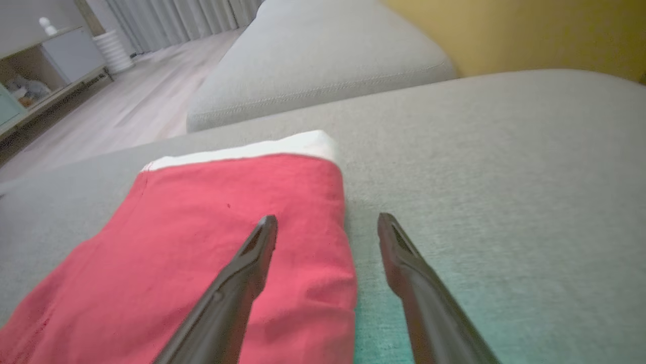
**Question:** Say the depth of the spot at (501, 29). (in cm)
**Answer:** 37.9 cm.

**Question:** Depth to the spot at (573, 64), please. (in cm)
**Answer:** 38.0 cm.

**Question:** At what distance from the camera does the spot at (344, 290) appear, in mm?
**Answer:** 111 mm.

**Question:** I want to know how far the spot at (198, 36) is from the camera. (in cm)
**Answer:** 301.8 cm.

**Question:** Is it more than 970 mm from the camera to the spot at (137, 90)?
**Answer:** Yes.

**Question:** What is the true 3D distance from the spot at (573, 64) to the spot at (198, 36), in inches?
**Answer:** 147.9 in.

